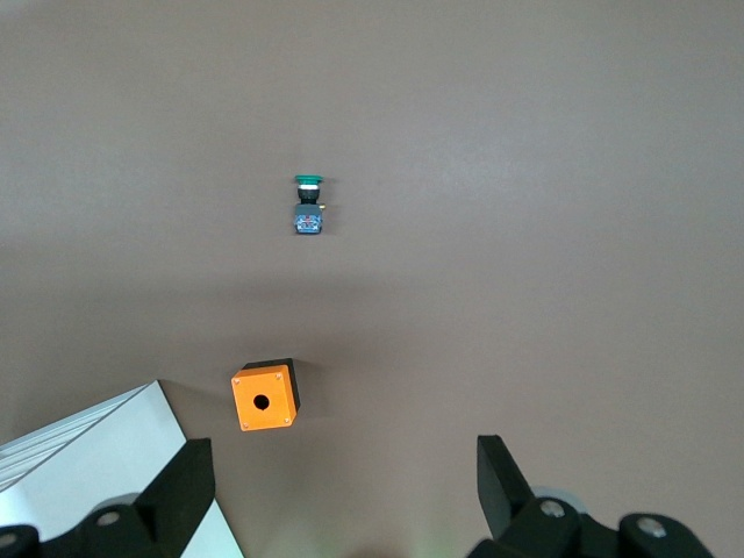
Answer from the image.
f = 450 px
> The orange box: how wide?
8.3 centimetres
> Find the depth of the orange box.
61.2 centimetres
